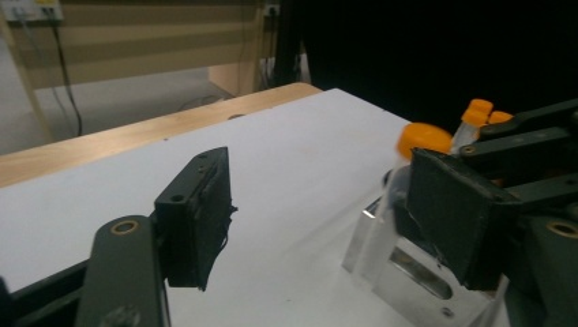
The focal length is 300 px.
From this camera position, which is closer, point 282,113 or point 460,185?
point 460,185

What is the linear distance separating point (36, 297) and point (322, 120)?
0.490 m

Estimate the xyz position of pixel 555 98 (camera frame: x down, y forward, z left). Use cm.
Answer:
(-17.4, 79.4, -72.5)

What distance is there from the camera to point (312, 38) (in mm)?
1481

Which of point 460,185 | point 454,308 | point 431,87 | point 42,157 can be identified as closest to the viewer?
point 460,185

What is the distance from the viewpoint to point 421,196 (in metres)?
0.095

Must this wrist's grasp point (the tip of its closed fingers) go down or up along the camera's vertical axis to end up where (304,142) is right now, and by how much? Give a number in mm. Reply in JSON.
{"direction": "up", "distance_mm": 38}

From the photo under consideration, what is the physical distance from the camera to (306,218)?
32.4 centimetres

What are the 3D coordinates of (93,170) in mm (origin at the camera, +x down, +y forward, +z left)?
(10, 345, 228)

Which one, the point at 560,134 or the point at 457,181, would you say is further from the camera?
the point at 560,134

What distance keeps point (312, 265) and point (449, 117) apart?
974mm

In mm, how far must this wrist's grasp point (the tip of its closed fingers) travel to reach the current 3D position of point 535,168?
121

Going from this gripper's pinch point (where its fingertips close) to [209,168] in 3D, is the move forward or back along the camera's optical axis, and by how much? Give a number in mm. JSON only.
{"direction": "back", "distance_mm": 23}

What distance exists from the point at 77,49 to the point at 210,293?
1.420m

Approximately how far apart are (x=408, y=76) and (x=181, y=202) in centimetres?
119.8

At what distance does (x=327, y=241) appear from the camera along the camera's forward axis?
30.2 centimetres

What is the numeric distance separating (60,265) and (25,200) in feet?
0.335

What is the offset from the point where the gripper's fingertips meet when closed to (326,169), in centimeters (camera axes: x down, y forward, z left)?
(0.3, 29.3, -4.3)

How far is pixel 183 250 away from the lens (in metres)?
0.075

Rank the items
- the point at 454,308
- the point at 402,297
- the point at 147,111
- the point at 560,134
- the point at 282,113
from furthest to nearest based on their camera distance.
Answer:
the point at 147,111
the point at 282,113
the point at 402,297
the point at 454,308
the point at 560,134

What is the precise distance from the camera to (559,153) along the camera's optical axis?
0.143m

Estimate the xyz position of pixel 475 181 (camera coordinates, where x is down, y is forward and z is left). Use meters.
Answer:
(0.005, 0.073, -0.047)

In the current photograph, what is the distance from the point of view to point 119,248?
0.208 ft

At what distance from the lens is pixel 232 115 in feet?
1.772

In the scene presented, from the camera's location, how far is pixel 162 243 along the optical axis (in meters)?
0.073

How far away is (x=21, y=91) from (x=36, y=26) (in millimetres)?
1091

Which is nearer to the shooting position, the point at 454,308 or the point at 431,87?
the point at 454,308
